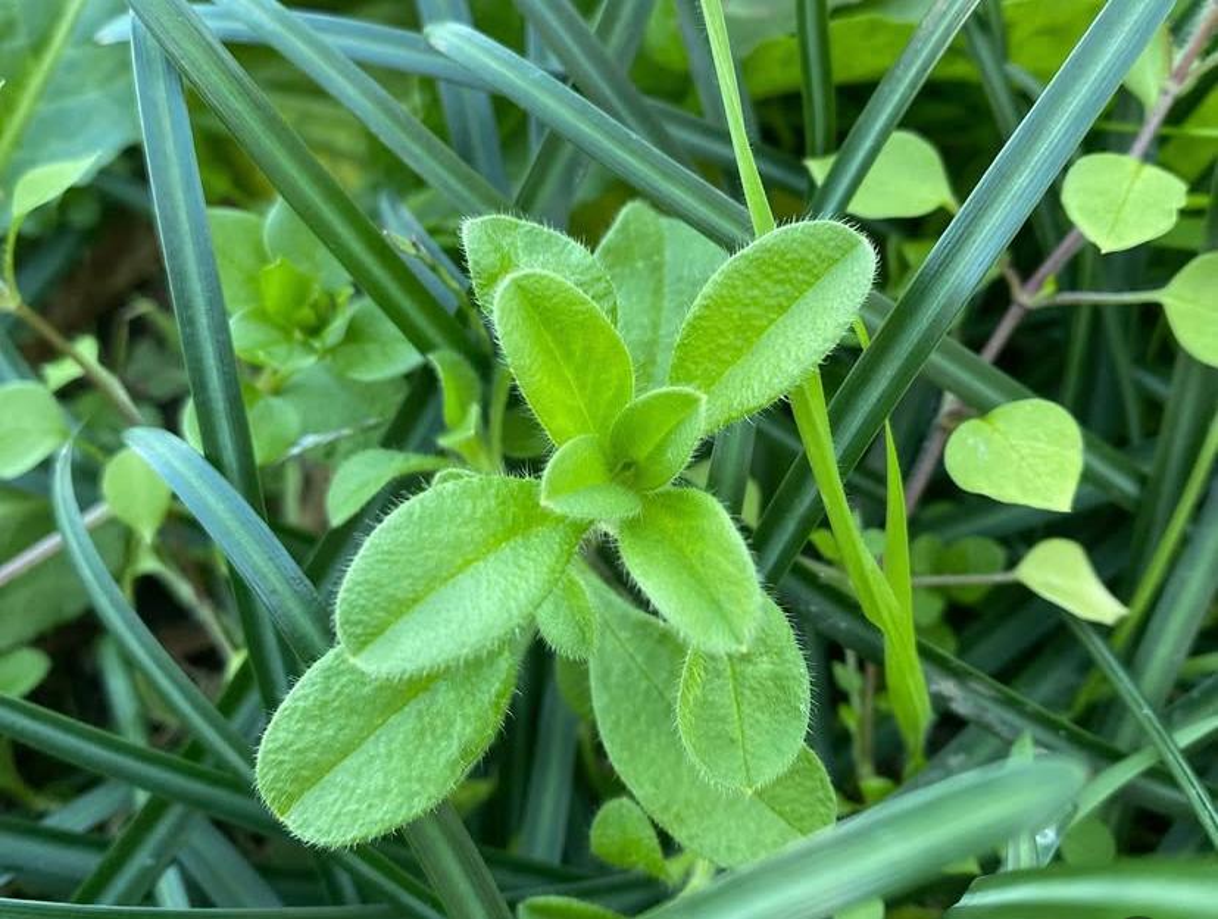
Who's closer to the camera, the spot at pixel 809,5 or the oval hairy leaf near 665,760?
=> The oval hairy leaf near 665,760 is closer.
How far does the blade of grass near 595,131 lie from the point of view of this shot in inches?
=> 6.0 inches, roughly.
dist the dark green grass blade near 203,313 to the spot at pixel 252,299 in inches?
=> roughly 0.8 inches
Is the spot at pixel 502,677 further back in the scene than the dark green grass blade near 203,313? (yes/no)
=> No.
